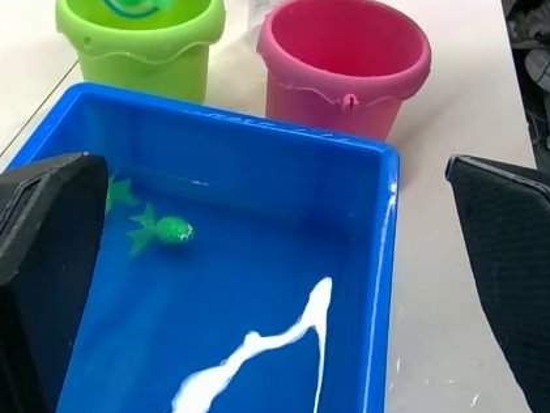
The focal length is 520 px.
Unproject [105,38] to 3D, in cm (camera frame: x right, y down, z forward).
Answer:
(-10.4, -10.3, 30.6)

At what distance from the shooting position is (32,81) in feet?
1.359

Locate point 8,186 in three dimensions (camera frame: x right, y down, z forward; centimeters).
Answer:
(-3.7, -0.3, 6.9)

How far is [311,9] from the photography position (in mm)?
367

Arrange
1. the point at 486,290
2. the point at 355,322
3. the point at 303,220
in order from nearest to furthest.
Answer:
the point at 486,290, the point at 355,322, the point at 303,220

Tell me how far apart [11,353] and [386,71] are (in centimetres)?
36.8

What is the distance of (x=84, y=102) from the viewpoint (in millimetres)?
289

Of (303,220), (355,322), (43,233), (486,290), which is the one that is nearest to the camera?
(43,233)

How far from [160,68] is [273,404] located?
0.215m

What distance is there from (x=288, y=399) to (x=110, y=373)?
89 millimetres

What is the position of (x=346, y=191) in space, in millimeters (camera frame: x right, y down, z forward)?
(41, -9, 296)

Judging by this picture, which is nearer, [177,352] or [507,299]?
[507,299]

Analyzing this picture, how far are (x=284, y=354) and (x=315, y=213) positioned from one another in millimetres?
86

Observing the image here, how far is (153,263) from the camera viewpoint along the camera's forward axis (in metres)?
0.296

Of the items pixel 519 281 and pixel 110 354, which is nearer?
pixel 519 281

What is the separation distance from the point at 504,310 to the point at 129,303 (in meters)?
0.229

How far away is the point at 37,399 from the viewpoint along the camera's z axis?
0.219ft

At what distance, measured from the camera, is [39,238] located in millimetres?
64

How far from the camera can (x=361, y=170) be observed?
0.941 feet

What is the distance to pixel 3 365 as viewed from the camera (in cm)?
6.1

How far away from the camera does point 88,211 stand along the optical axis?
0.084 metres

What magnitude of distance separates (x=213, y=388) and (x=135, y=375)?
0.040 meters

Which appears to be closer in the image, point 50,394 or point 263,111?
point 50,394
